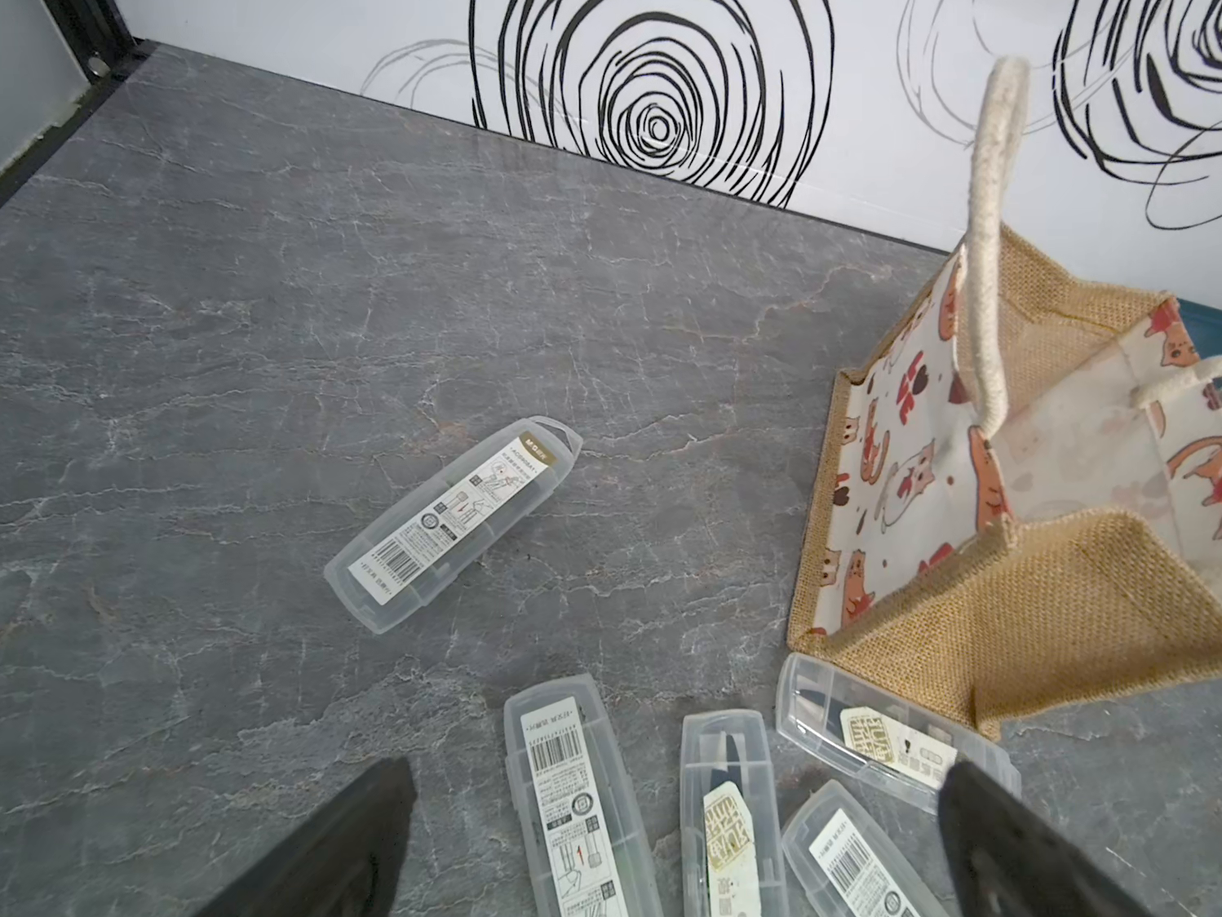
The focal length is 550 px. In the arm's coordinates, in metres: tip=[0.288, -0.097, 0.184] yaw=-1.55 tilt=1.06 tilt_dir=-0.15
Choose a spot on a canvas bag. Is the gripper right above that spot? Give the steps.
Canvas bag: pixel (1036, 563)
Going straight down, the gripper lands at: (567, 815)
Gap right in the image ≈ 0.192 m
Gap up in the image ≈ 0.089 m
Image right, in the arm's axes = (cos(yaw), sin(yaw)) = (cos(-1.55), sin(-1.55)) = (0.021, -1.000)
Image up, in the arm's axes = (-sin(yaw), cos(yaw)) = (1.000, 0.021)
Move = gap right × image right + gap up × image up = 0.192 × (0.021, -1.000) + 0.089 × (1.000, 0.021) = (0.093, -0.190) m
Target = tip + move = (0.288, -0.097) + (0.093, -0.190) = (0.381, -0.287) m
Distance to move = √(0.093² + (-0.190)²) = 0.212 m
Lined up (within 0.02 m)? 0.212 ≥ 0.02, so no
